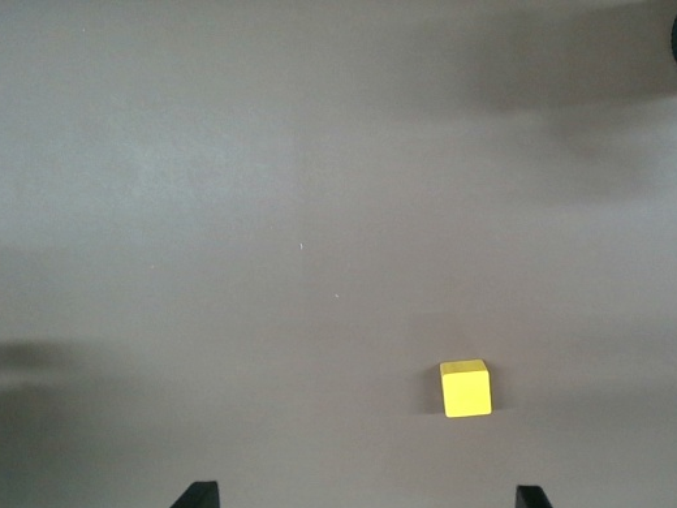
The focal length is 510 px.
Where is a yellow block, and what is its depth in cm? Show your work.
Pixel: (468, 396)
Opposite edges: (463, 362), (468, 416)
Span in pixels = sqrt((468 - 463)**2 + (416 - 362)**2) = 54 px
Real span ~ 6.0 cm
Depth = focal length * real span / span in pixels = 510 * 6.0 / 54 = 56.7 cm
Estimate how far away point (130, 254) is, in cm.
57.3
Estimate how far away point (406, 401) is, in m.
0.595
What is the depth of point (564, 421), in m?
0.595
